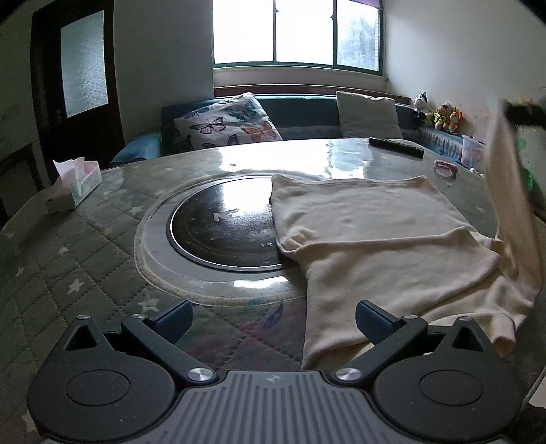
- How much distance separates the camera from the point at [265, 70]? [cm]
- 211 centimeters
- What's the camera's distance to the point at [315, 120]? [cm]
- 181 centimeters
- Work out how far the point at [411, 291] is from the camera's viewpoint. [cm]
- 19 centimeters
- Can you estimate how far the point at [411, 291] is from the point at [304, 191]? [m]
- 0.23 meters
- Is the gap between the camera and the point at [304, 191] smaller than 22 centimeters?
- No
